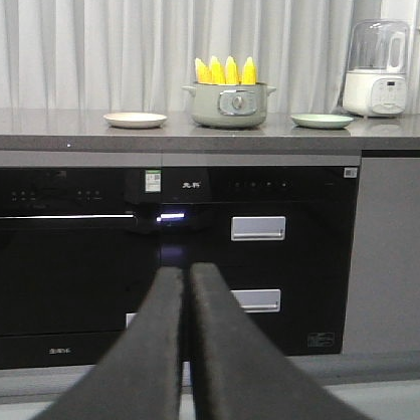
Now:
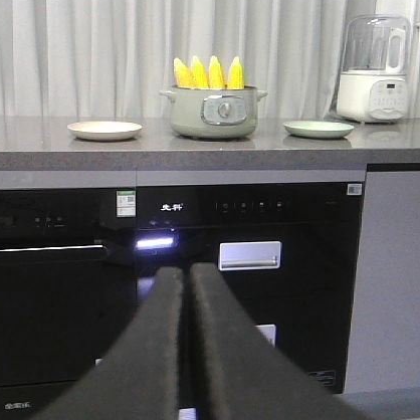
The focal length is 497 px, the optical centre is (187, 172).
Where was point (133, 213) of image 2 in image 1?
[158, 189]
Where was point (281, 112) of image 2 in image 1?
[292, 106]
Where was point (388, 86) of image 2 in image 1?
[388, 84]
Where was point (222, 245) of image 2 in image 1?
[234, 219]
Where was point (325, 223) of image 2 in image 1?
[324, 201]
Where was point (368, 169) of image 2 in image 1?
[362, 155]
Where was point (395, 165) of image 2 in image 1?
[387, 151]
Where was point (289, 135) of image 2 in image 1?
[297, 126]
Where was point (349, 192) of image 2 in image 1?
[345, 175]
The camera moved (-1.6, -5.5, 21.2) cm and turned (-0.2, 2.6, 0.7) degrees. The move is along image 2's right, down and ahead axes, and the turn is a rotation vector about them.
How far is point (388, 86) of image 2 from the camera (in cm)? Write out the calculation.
Same point in image 1: (388, 84)
Lens distortion: small
With the camera's turn undone = (388, 84) rotated by (0.2, -2.6, -0.7) degrees = (361, 81)
Parallax in x = 361 - 388 = -27 px
Pixels from centre = 361 - 187 = 174 px
Depth = (focal length * move right - pixels from centre * move ahead) / parallax = (497 * (-1.6) - 174 * 21.2) / (-27) = (-795.2 - 3688.8) / (-27) = -4484 / (-27) = 166.1 cm
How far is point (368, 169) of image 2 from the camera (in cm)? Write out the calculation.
Same point in image 1: (362, 155)
Lens distortion: small
With the camera's turn undone = (362, 155) rotated by (0.2, -2.6, -0.7) degrees = (337, 152)
Parallax in x = 337 - 368 = -31 px
Pixels from centre = 337 - 187 = 150 px
Depth = (focal length * move right - pixels from centre * move ahead) / parallax = (497 * (-1.6) - 150 * 21.2) / (-31) = (-795.2 - 3180) / (-31) = -3975.2 / (-31) = 128.2 cm
